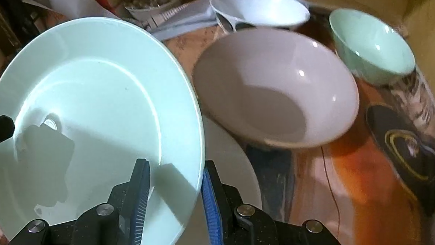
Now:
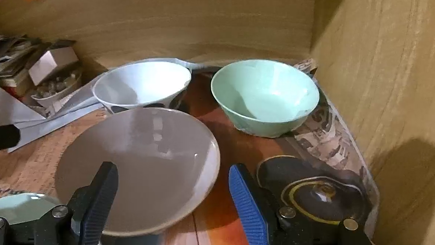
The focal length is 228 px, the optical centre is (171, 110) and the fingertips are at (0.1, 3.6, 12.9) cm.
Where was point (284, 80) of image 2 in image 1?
[384, 38]
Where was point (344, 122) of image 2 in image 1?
[430, 91]
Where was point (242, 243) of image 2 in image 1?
[362, 175]
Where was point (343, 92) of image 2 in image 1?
[433, 64]
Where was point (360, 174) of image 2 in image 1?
out of view
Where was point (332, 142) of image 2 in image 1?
[416, 106]
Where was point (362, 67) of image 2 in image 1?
out of view
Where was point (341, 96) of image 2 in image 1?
[430, 67]
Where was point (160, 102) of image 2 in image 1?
[287, 27]
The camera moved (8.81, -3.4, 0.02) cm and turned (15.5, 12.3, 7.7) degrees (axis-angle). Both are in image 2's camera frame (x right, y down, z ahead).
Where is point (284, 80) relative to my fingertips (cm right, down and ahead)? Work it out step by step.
Match in image 1: (384, 38)
Lens distortion: too large to triangulate
Depth by eye ≈ 31.0 cm
Right of the camera ≈ 16.9 cm
Down from the camera ≈ -4.4 cm
Offset = (right, down, depth) - fingertips = (16.9, -4.4, 31.0) - (0.1, 3.6, 12.9) = (16.8, -8.0, 18.1) cm
Between the fingers? no
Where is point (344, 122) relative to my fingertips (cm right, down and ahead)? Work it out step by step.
Match in image 1: (430, 91)
Lens distortion: too large to triangulate
Depth by eye ≈ 22.8 cm
Right of the camera ≈ 21.9 cm
Down from the camera ≈ 1.6 cm
Offset = (right, down, depth) - fingertips = (21.9, 1.6, 22.8) - (0.1, 3.6, 12.9) = (21.8, -2.0, 9.9) cm
Between the fingers? no
